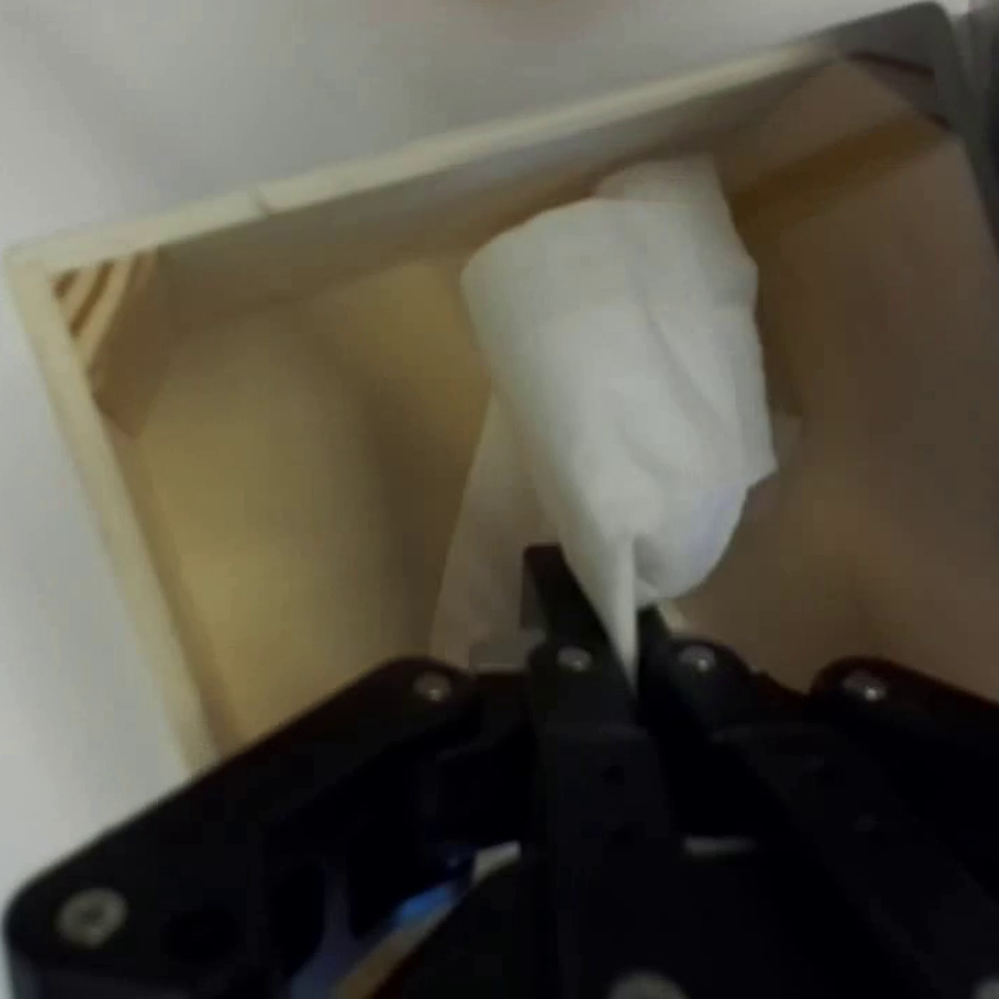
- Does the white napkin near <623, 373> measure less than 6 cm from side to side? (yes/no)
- Yes.
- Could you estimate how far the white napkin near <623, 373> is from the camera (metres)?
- Around 0.141 m.
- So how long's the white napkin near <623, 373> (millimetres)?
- Around 56 mm.
